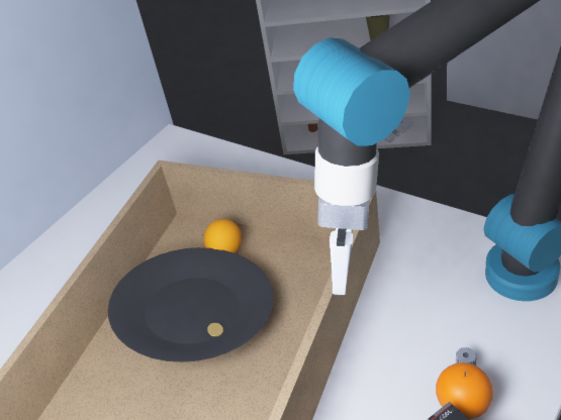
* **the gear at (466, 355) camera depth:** 99.1 cm.
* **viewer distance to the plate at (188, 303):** 110.0 cm.
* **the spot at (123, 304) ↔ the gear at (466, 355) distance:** 51.2 cm.
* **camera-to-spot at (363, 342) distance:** 104.8 cm.
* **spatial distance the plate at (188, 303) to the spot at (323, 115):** 50.9 cm.
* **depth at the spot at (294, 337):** 106.8 cm.
